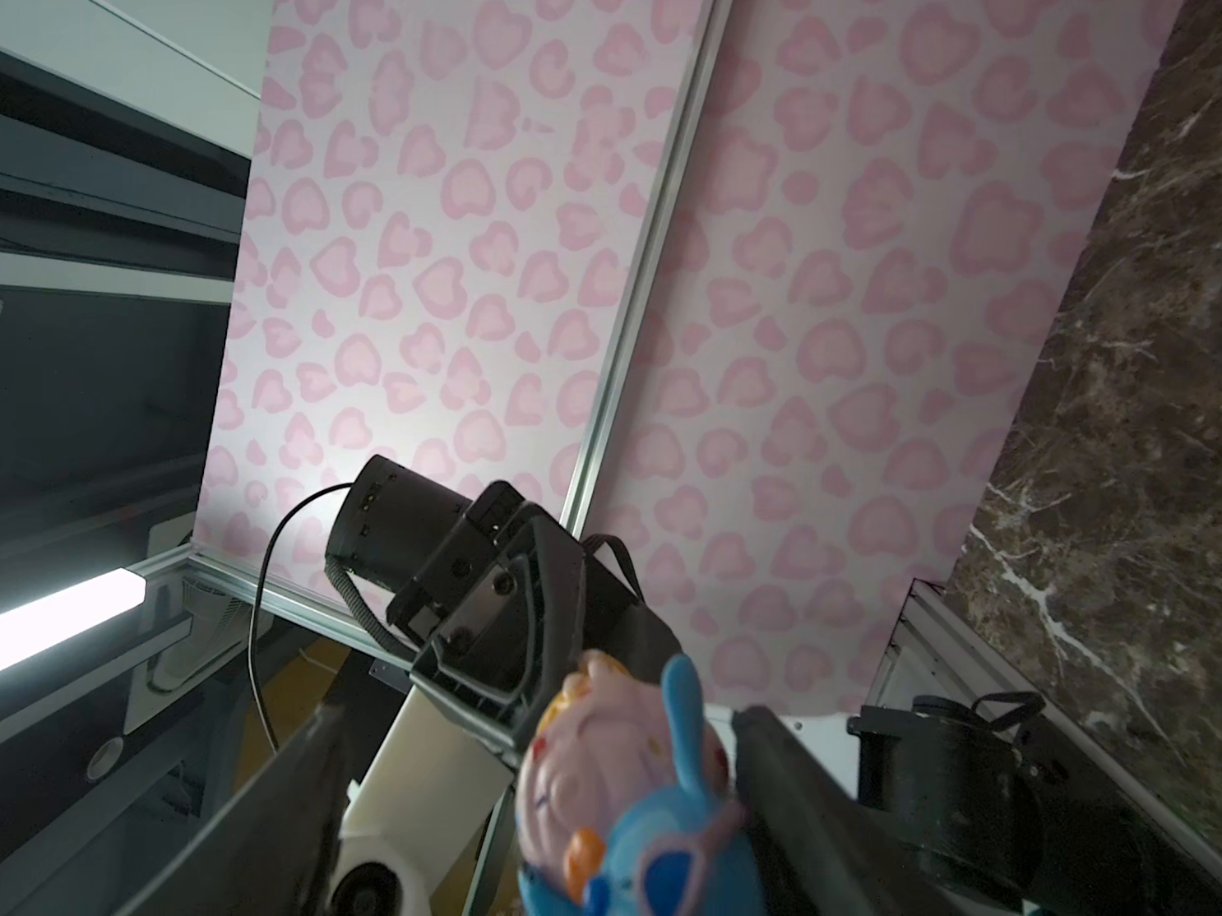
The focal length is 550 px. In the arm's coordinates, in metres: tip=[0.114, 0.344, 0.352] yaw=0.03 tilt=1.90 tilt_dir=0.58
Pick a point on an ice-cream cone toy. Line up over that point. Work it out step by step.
Ice-cream cone toy: pixel (617, 784)
Where the gripper would land: (540, 740)
Offset right in the picture ≈ -0.002 m
Offset up in the picture ≈ -0.015 m
Picture right, in the arm's axes = (cos(yaw), sin(yaw)) = (cos(0.03), sin(0.03)) = (1.000, 0.030)
Picture up, in the arm's axes = (-sin(yaw), cos(yaw)) = (-0.030, 1.000)
Move = offset right × picture right + offset up × picture up = -0.002 × (1.000, 0.030) + (-0.015) × (-0.030, 1.000) = (-0.002, -0.015) m
Goal = tip + move = (0.114, 0.344) + (-0.002, -0.015) = (0.112, 0.329) m
Distance to move = √((-0.002)² + (-0.015)²) = 0.015 m
Already lined up (within 0.02 m)? 0.015 < 0.02, so yes
